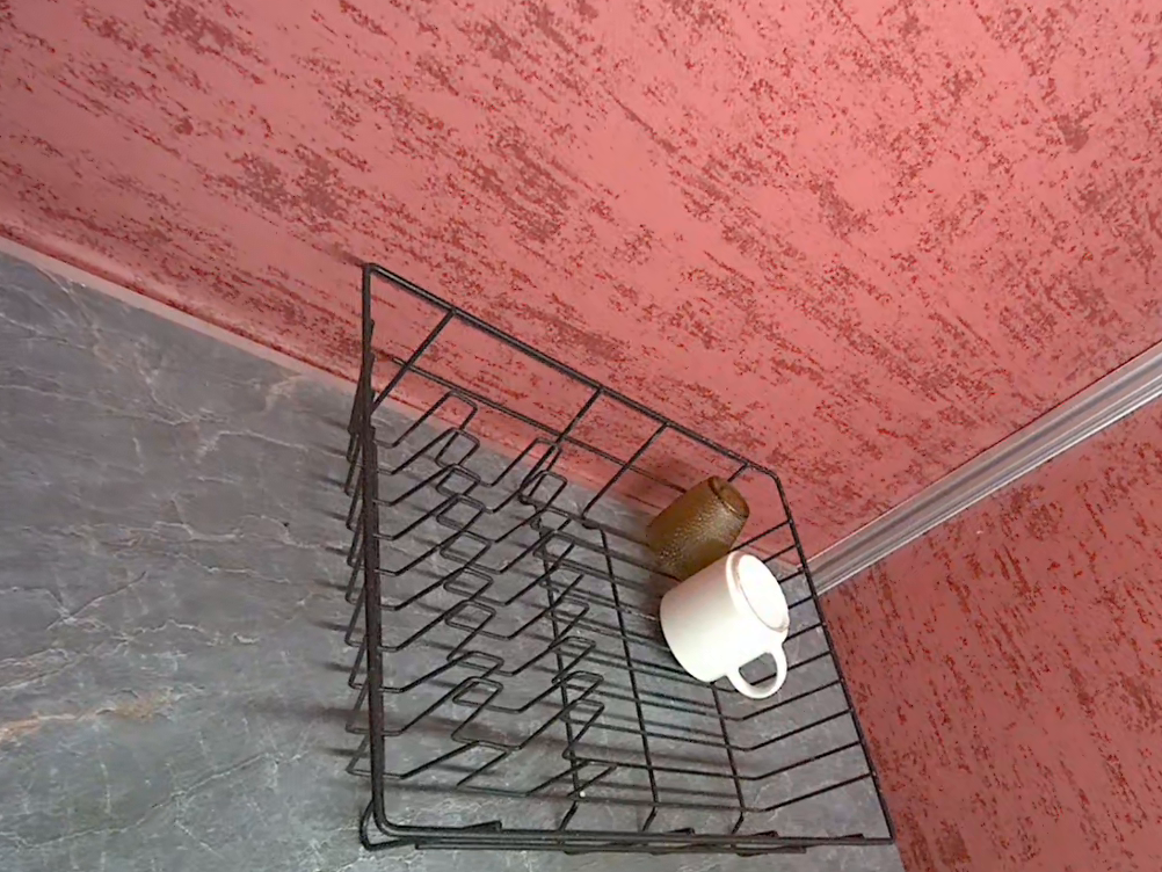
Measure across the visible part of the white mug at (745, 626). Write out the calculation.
Actual span ≈ 10.2 cm
Endpoints: (679, 662), (786, 604)
Apparent span = √((786 − 679)² + (662 − 604)²) = 122 px
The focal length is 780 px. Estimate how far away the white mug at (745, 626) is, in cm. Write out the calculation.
Depth = focal length × actual span ÷ apparent span = 780 × 10.2 ÷ 122 = 65.2 cm
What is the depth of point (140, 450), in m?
0.46
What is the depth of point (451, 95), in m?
0.46
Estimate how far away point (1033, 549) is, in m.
0.87
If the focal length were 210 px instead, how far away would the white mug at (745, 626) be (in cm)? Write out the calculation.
Depth = focal length × actual span ÷ apparent span = 210 × 10.2 ÷ 122 = 17.6 cm
